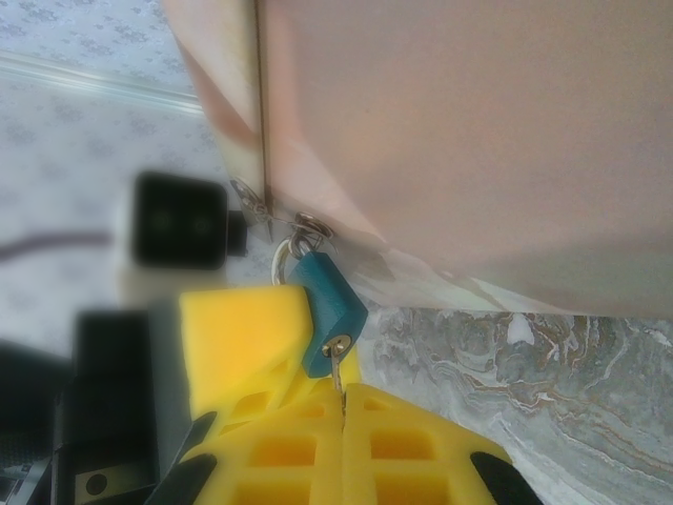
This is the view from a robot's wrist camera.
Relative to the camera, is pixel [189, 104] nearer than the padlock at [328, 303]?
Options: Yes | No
No
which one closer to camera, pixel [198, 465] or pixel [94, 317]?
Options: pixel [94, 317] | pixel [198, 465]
pixel [198, 465]
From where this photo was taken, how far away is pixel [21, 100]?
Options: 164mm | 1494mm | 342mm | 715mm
715mm
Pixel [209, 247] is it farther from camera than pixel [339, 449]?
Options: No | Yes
Yes
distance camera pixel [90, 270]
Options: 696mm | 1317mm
696mm
